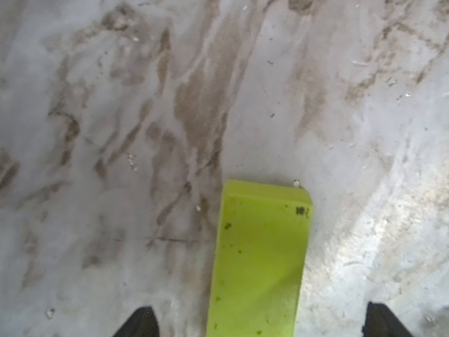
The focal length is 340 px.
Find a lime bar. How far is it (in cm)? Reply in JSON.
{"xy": [264, 214], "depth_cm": 10.9}
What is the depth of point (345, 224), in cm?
12.6
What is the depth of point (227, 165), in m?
0.12
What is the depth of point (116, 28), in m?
0.11
